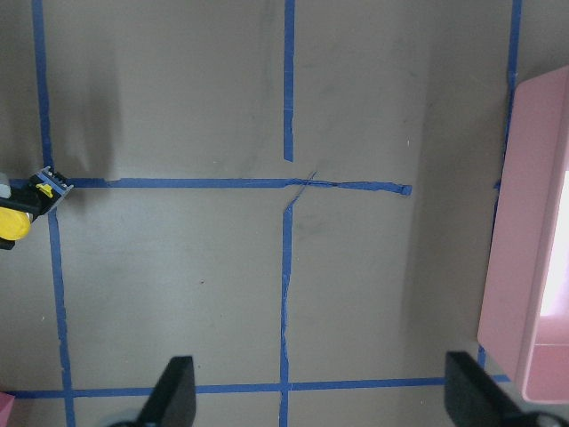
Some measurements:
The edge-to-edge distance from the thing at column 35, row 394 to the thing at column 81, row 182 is 23 centimeters.
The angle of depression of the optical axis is 79 degrees.
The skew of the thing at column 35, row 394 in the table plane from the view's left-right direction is 0 degrees.
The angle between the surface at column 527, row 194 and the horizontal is 86 degrees.
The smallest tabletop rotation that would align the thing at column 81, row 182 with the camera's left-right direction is 2 degrees.
